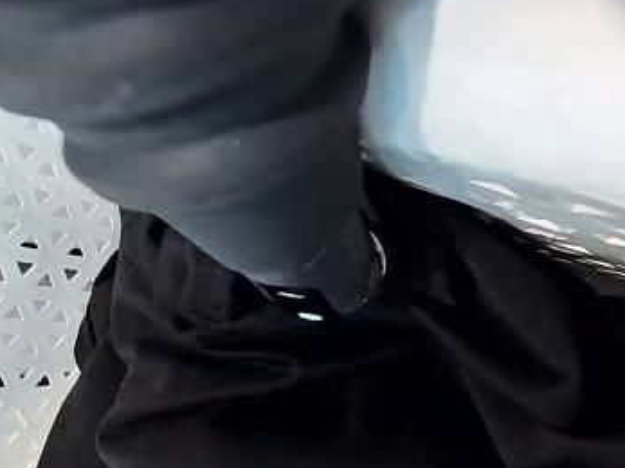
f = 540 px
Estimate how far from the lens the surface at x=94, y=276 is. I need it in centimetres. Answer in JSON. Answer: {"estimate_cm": 21.4}
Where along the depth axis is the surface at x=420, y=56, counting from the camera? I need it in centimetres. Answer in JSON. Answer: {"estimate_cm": 6.2}
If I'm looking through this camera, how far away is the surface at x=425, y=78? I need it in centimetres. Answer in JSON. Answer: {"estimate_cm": 6.3}
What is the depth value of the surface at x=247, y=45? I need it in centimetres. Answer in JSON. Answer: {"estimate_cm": 5.4}
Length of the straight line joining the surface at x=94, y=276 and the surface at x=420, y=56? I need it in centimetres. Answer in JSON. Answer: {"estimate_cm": 18.3}
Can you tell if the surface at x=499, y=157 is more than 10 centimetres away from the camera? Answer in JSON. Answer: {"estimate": false}
